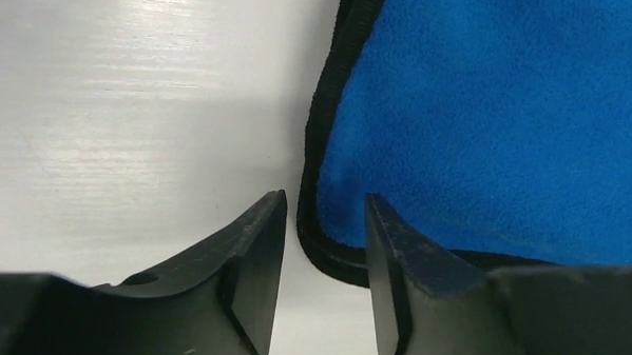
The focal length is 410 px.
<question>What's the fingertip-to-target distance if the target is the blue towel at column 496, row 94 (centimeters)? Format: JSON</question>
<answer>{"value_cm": 7.9}</answer>
